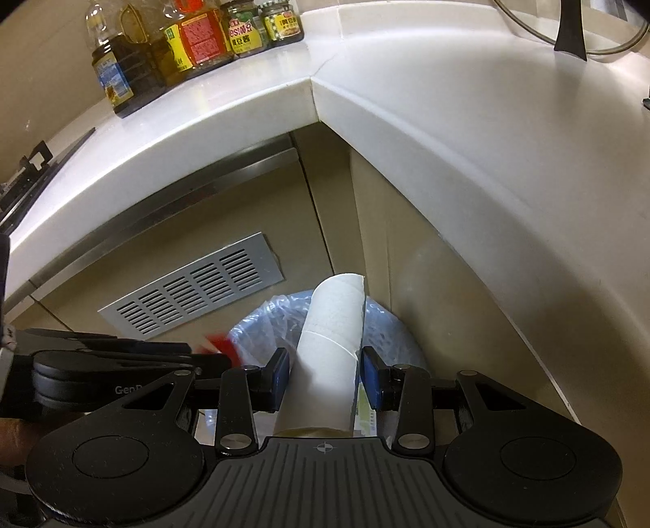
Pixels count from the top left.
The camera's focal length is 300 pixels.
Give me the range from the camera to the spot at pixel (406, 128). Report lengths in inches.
Looks like 4 in.
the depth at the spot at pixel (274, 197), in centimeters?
Its depth is about 28 cm.
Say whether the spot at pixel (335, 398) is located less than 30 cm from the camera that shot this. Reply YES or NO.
YES
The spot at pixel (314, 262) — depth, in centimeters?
36 cm.
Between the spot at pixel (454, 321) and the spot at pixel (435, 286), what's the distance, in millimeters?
Best guess: 28 mm.
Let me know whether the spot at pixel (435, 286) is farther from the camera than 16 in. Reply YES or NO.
NO
